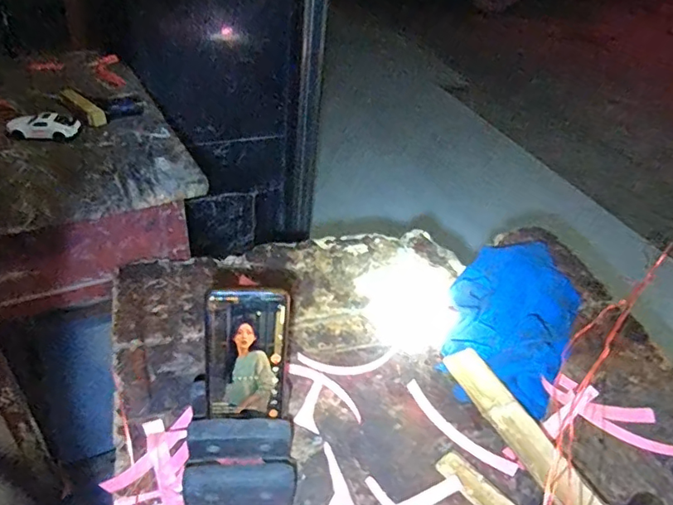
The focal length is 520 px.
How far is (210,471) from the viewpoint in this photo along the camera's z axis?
1.506 feet

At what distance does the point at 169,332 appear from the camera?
668mm

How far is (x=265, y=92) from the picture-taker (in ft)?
3.787

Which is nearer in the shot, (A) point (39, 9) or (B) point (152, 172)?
(B) point (152, 172)

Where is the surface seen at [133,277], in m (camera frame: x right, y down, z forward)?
(-0.291, 0.036, 0.728)

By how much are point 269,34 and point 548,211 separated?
159.3 centimetres

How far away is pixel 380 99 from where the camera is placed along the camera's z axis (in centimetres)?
233.9

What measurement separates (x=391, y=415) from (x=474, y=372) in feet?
0.388

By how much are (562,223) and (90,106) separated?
195.3cm

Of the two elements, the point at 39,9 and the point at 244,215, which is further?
the point at 244,215

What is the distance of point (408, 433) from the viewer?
60.7 cm

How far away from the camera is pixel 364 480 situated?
1.827ft

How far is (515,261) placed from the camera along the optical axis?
0.772 meters

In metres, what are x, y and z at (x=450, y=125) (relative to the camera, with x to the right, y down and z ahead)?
(0.496, -0.555, 2.363)

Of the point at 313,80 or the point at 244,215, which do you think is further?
the point at 244,215

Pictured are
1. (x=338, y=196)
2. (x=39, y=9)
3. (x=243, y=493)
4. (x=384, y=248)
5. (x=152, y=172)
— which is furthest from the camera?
(x=338, y=196)

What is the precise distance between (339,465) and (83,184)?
48.9 cm

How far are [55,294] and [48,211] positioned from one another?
6.73 inches

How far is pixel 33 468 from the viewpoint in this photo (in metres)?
0.961

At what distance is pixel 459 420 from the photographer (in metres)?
0.632

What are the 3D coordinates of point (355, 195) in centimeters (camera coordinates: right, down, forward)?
(8.4, -25.5, 236.8)

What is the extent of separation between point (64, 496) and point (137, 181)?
0.712 metres

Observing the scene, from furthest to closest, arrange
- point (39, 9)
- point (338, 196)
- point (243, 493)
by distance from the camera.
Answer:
point (338, 196)
point (39, 9)
point (243, 493)
